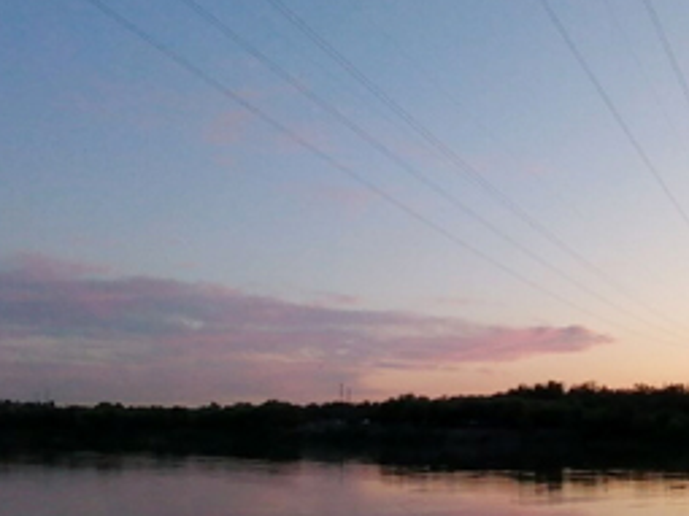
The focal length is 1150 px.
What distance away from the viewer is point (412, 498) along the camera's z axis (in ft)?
147

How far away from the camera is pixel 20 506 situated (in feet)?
138

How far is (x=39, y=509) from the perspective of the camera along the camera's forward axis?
1608 inches

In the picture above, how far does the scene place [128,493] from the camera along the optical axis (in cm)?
4843

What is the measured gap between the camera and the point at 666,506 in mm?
38595
